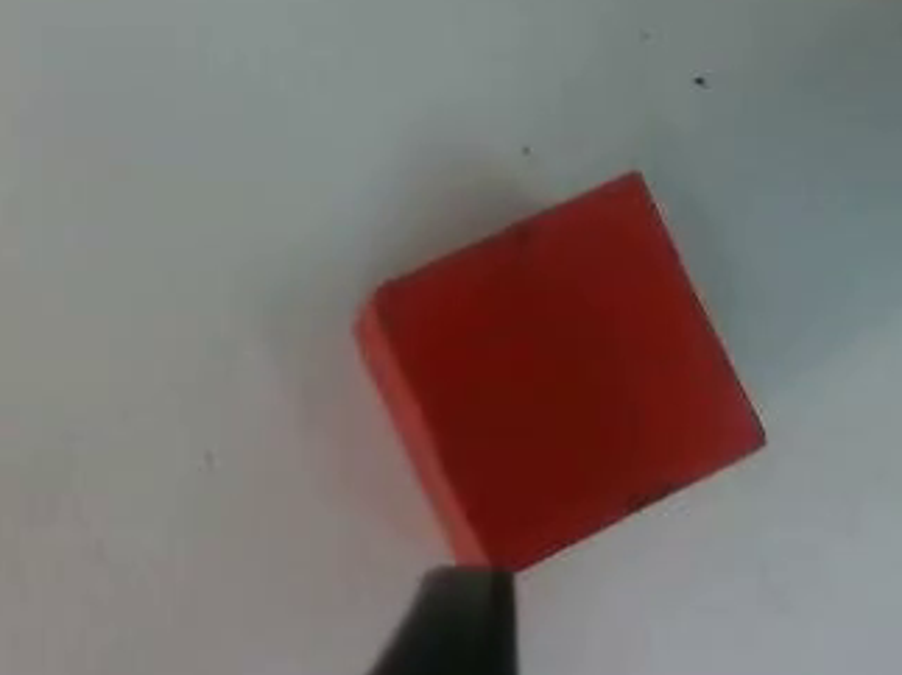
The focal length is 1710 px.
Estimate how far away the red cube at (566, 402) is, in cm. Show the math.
Physical size ≈ 4.8 cm
Edges: (488, 238), (621, 515)
Apparent size = √((621 - 488)² + (515 - 238)²) = 307 px
Depth = focal length × physical size / apparent size = 1710 × 4.8 / 307 = 26.7 cm
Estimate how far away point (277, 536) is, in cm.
30.7
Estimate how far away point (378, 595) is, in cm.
30.8
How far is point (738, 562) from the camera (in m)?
0.32
